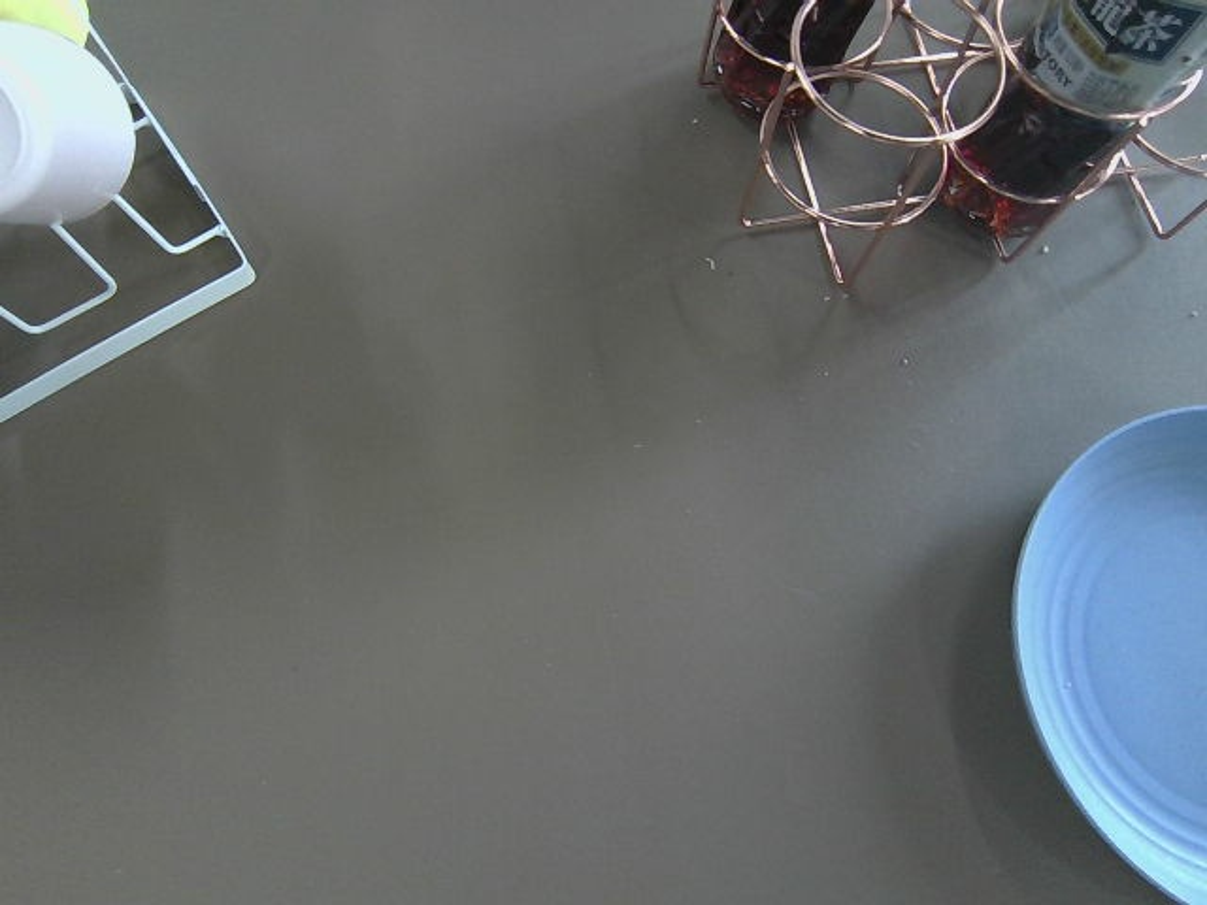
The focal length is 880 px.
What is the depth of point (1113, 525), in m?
0.404
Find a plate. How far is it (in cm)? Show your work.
Pixel: (1113, 564)
Edge pixels: (1110, 434), (1110, 841)
Apparent size = 841 - 434 = 407 px
Real size ≈ 17.0 cm
Depth = focal length × real size / apparent size = 880 × 17.0 / 407 = 36.8 cm
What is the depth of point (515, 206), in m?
0.447
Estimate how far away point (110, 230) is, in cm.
42.4
